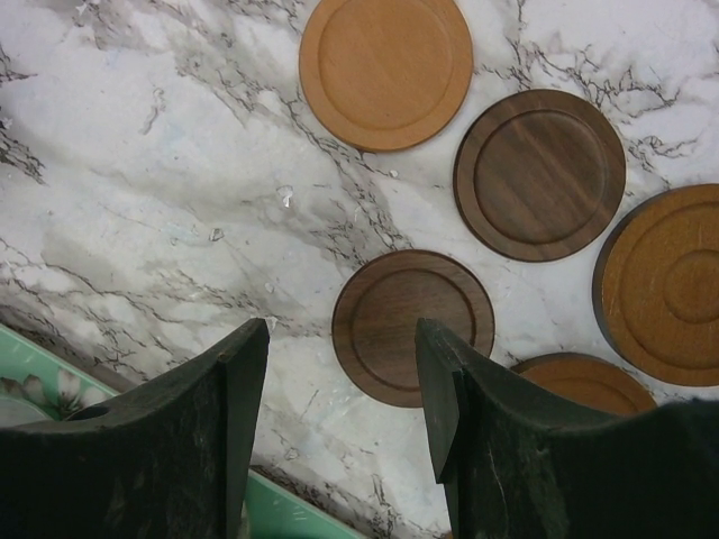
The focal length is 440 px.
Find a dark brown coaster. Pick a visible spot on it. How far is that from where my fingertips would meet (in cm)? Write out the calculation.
Where the fingertips would meet: at (341, 325), depth ≈ 14.9 cm
Dark brown coaster: at (402, 286), depth ≈ 24.2 cm
Forward = object depth - fingertip depth = 24.2 - 14.9 = 9.3 cm
Right of the fingertips ≈ 2.9 cm
Down from the fingertips ≈ -1.0 cm
Distance = sqrt(forward^2 + right^2 + down^2) = sqrt(9.3^2 + 2.9^2 + (-1.0)^2) = 9.8 cm
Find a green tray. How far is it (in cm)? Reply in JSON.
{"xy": [34, 375], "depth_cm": 25.9}
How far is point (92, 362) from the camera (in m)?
0.261
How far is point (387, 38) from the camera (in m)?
0.225
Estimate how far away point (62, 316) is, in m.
0.257
